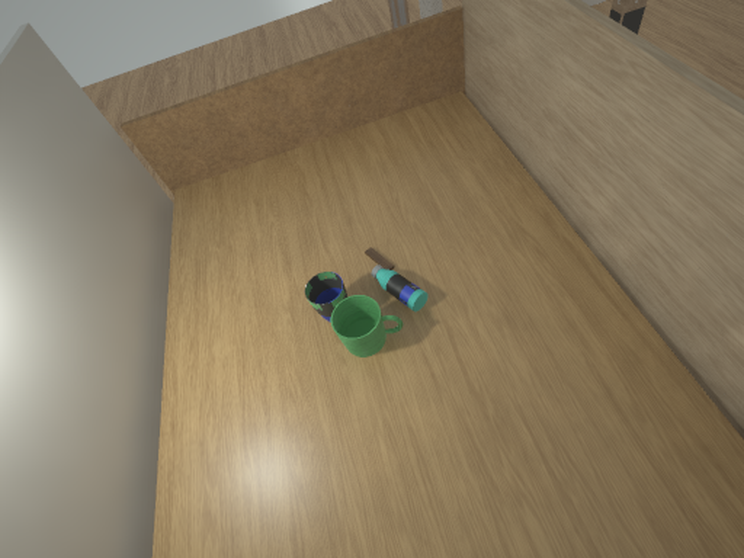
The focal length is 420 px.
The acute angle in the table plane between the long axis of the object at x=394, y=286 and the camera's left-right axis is 46°.
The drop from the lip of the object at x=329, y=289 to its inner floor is 0.093 meters.
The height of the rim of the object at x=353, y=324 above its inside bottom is 0.081 meters.
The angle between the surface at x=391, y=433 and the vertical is 90°.
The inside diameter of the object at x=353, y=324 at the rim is 0.093 meters.
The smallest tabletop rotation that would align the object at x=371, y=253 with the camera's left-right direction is 50°.
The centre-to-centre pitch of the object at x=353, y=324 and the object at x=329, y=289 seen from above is 0.096 meters.
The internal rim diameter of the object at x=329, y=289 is 0.079 meters.
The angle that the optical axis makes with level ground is 52°.
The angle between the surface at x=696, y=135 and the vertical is 0°.
